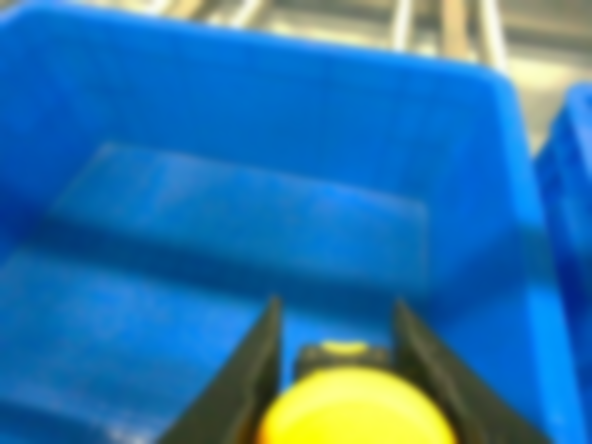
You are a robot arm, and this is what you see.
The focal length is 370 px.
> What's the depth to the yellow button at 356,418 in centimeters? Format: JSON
{"estimate_cm": 6.4}
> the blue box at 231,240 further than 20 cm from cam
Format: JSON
{"estimate": true}
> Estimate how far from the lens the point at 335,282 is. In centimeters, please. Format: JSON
{"estimate_cm": 36.6}
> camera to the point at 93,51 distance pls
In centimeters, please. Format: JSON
{"estimate_cm": 35.2}
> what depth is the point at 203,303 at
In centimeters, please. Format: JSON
{"estimate_cm": 34.8}
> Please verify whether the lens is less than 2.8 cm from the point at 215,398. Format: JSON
{"estimate": false}
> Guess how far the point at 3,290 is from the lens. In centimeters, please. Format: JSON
{"estimate_cm": 34.5}
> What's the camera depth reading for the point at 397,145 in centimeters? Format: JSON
{"estimate_cm": 36.8}
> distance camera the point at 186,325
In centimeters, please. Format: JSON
{"estimate_cm": 33.5}
